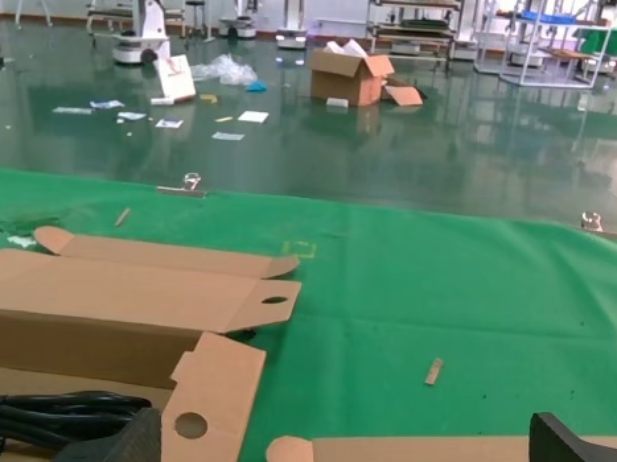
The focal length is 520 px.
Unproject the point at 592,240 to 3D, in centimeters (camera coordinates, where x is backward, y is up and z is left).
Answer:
(-66.8, -1.3, -37.0)

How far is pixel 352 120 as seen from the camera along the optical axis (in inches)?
145.92

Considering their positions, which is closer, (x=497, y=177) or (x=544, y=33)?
(x=497, y=177)

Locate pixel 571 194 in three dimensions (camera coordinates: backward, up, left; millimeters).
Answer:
(-2760, 196, -1421)

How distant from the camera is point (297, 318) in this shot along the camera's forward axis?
1.667 ft

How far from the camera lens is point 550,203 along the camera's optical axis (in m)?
2.642

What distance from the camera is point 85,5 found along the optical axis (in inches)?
219.58

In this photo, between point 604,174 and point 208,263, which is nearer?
point 208,263

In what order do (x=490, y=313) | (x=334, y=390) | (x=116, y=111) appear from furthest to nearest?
(x=116, y=111), (x=490, y=313), (x=334, y=390)

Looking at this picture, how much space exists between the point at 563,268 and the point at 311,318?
0.316 meters

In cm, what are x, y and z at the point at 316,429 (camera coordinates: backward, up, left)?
(-38.9, -14.6, -0.6)

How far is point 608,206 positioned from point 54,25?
19.189 ft

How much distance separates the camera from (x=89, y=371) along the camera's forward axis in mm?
419

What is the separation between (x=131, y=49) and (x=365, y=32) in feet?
8.015

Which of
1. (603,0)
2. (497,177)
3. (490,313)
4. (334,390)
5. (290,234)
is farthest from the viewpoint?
(603,0)

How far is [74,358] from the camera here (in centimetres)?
41.6

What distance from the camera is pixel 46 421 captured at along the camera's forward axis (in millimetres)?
341

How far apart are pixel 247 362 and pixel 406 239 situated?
344 millimetres

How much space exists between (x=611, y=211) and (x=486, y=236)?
2.314 meters

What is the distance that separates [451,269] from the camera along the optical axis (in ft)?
1.968

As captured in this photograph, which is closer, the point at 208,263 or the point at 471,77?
the point at 208,263

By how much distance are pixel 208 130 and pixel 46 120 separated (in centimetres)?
102.6

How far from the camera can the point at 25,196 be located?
0.712m
